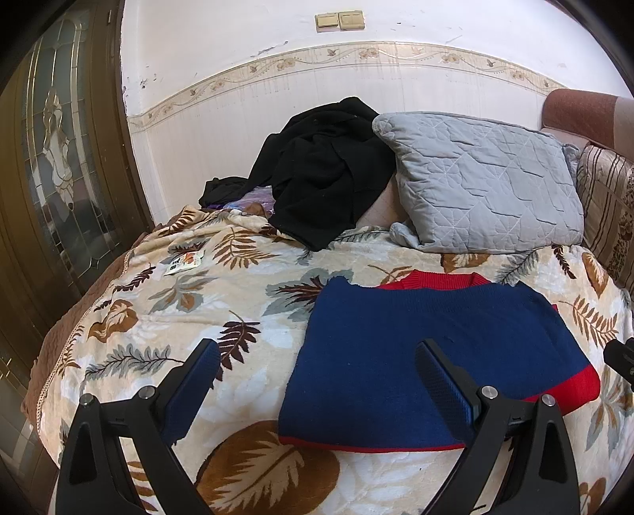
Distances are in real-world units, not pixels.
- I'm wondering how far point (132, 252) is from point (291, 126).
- approx. 624 mm
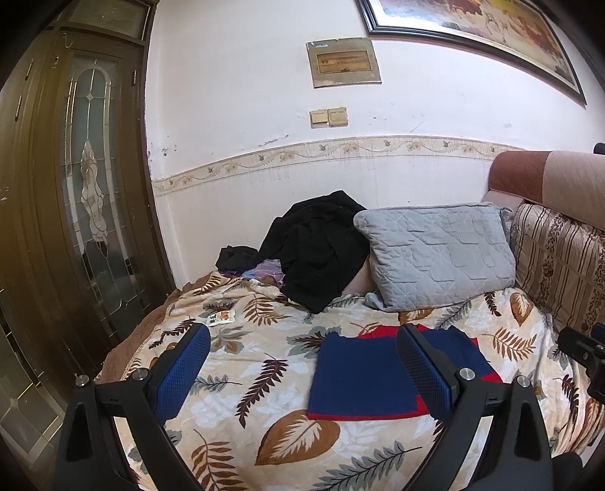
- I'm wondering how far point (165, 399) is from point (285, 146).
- approx. 1106 mm
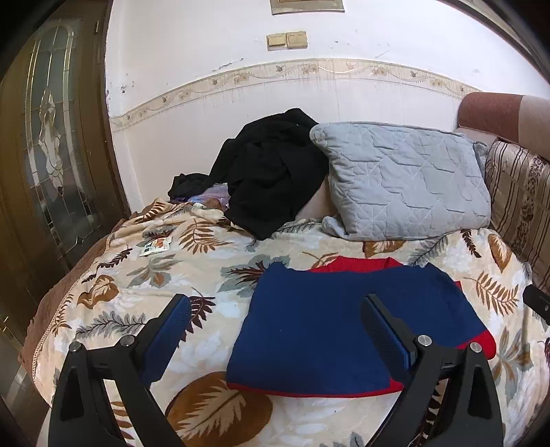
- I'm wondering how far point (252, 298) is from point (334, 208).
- approx. 387 mm
